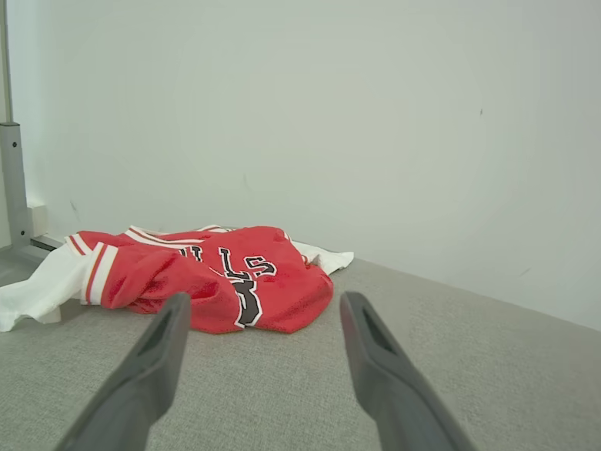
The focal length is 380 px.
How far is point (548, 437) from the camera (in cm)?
25.3
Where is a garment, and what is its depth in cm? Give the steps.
Location: (258, 285)
Endpoints: (31, 277), (330, 280)
Size in pixels = √((330 - 31)² + (280 - 277)²) = 299 px
Physical size ≈ 25.8 cm
Distance from the camera = focal length · physical size / size in pixels = 380 · 25.8 / 299 = 32.8 cm
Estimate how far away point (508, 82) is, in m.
0.563
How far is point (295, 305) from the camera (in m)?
0.318
